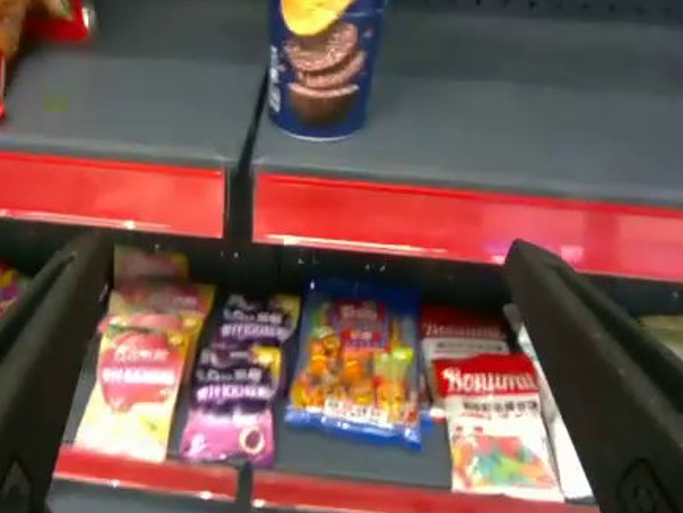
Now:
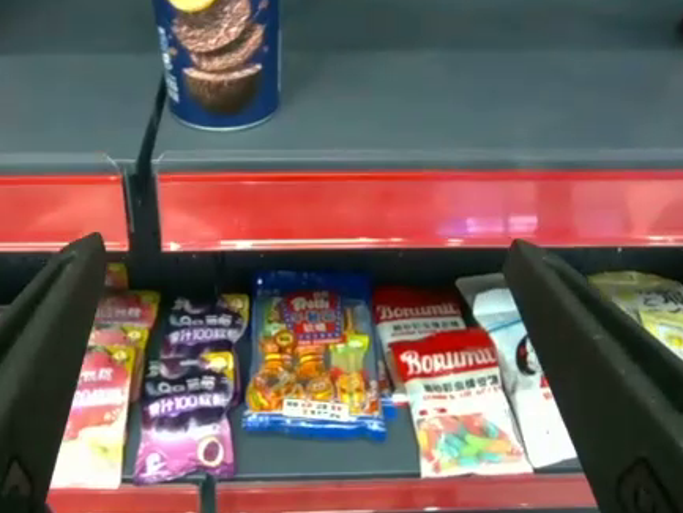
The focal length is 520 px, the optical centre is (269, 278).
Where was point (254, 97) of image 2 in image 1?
[346, 113]
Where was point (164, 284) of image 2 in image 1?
[223, 279]
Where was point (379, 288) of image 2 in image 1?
[427, 305]
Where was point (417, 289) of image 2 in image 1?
[464, 311]
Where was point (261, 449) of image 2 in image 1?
[300, 443]
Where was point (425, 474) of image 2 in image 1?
[456, 488]
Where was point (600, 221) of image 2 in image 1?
[658, 256]
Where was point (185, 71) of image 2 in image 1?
[290, 86]
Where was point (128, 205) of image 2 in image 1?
[227, 198]
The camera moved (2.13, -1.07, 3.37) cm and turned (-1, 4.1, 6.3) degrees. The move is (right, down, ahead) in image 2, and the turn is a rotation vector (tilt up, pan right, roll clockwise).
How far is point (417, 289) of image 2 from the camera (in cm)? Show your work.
In image 1: (464, 311)
Lens distortion: small
Without the rotation = (464, 311) rotated by (1, -4.1, -6.3) degrees = (424, 282)
Shift in x = 424 - 417 = 7 px, too small to triangulate
Depth: about 73.9 cm
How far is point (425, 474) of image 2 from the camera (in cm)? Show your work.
In image 1: (456, 488)
Lens distortion: small
Without the rotation = (456, 488) rotated by (1, -4.1, -6.3) degrees = (435, 454)
Shift in y = 454 - 474 = -20 px
Pixels from centre = 454 - 278 = 176 px
Depth = (focal length * move down - pixels from centre * move ahead) / shift = (520 * (-1.07) - 176 * 3.37) / (-20) = (-556.4 - 593.12) / (-20) = -1149.52 / (-20) = 57.5 cm
